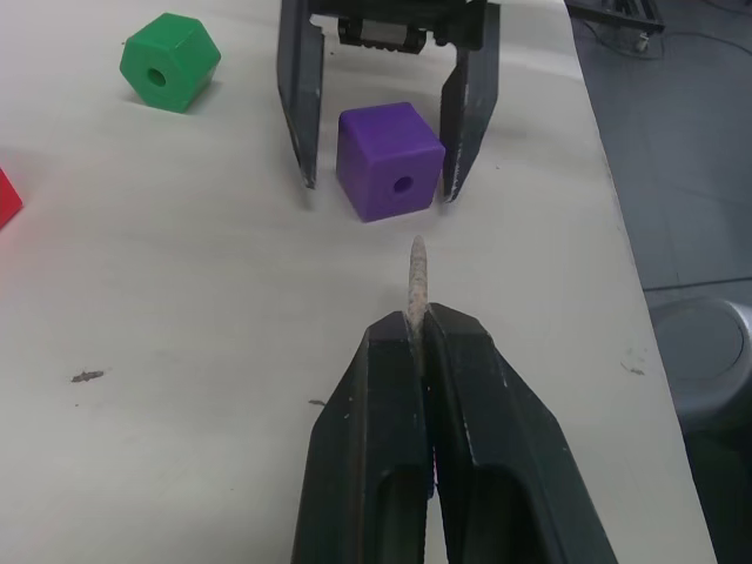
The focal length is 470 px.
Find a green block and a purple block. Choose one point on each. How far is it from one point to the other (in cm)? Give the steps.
Green block: pixel (170, 58), depth ~ 18.0 cm
Purple block: pixel (390, 153), depth ~ 15.5 cm
Gap in the image plane ~ 9.6 cm
Depth gap = 18.0 - 15.5 = 2.5 cm
Total distance = sqrt(gap in the image plane**2 + depth gap**2) = sqrt(9.6**2 + 2.5**2) = 9.9 cm
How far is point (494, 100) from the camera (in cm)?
17.1
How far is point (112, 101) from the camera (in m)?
0.21
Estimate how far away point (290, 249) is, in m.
0.16
